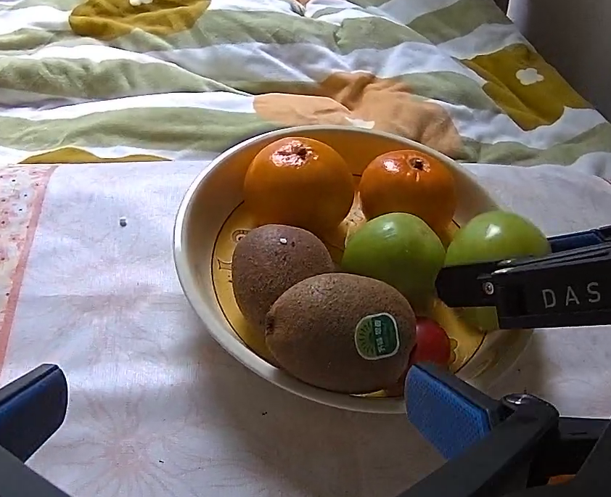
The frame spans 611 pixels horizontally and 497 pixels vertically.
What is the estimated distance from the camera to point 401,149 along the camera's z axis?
12.60 inches

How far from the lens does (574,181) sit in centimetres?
41.2

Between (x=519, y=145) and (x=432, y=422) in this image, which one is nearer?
(x=432, y=422)

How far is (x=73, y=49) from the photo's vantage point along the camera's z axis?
0.764 metres

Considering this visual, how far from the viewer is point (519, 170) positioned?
1.352 feet

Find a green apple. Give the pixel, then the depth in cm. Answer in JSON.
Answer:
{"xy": [393, 251], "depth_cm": 26.1}

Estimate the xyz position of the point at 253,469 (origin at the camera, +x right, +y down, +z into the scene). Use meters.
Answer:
(-0.021, 0.099, 0.227)

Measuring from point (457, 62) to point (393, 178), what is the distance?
2.064 ft

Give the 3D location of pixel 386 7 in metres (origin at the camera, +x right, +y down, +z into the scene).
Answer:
(0.177, -0.490, 1.028)

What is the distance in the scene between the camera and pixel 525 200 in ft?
1.263

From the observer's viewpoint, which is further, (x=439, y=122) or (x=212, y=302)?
(x=439, y=122)

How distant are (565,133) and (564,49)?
55.5cm

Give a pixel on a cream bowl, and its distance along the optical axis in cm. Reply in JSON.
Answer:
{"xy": [194, 265], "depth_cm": 26.8}

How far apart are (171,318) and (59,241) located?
0.297ft

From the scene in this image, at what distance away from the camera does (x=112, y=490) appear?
0.686ft

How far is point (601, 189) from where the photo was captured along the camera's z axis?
40.8 centimetres

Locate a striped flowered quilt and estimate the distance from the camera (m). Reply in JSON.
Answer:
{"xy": [99, 55], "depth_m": 0.756}

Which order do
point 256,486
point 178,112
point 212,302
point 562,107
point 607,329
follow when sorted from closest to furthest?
1. point 256,486
2. point 212,302
3. point 607,329
4. point 178,112
5. point 562,107

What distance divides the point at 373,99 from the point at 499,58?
0.327 metres

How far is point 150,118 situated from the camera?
0.665 meters
